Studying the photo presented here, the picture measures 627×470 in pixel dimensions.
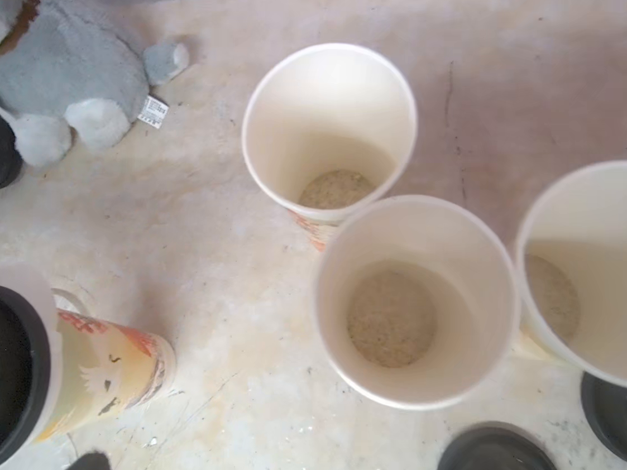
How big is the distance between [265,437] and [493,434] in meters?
0.185

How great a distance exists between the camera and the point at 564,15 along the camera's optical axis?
39.6 cm

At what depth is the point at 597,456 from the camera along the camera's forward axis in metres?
0.288

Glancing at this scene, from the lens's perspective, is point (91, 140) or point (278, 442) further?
point (91, 140)

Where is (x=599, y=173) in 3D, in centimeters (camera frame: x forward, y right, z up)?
(17.8, 12.5, 2.4)

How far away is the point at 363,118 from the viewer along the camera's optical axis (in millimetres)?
237

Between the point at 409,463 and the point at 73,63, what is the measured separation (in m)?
0.439

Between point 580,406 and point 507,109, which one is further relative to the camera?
point 507,109

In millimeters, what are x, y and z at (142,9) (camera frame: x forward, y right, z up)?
(467, -211, 254)

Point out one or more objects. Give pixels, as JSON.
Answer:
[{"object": "uncovered milk tea cups", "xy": [415, 299]}]

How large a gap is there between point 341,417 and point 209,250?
0.630 feet

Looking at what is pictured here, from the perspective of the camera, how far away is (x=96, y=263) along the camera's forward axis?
1.245 feet

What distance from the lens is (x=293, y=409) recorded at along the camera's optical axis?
319 mm

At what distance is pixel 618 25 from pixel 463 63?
13.8 cm

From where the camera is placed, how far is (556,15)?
397 millimetres

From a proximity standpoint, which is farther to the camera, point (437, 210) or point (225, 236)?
point (225, 236)

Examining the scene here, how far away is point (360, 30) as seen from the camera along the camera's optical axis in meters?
0.419

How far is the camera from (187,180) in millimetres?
394
